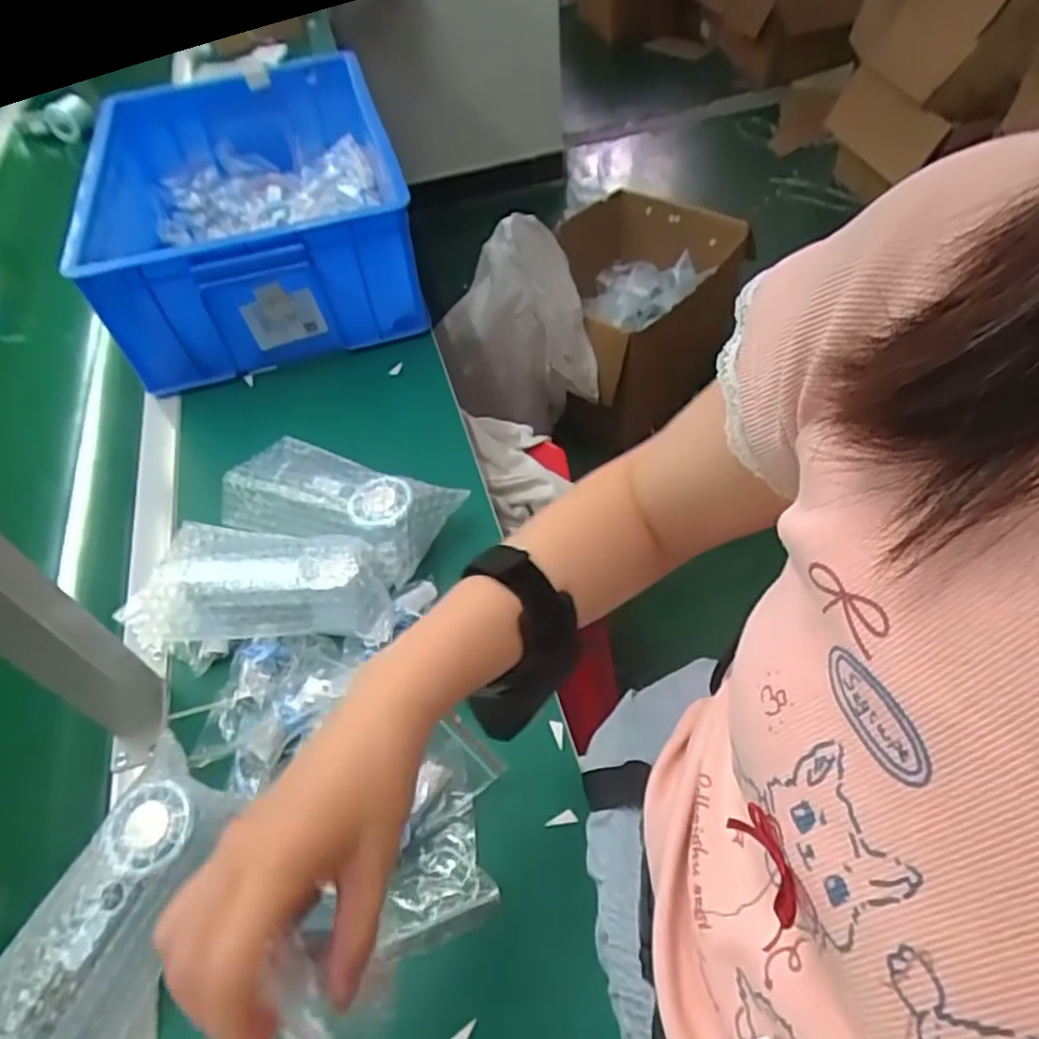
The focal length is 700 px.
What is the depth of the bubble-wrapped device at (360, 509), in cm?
61.7
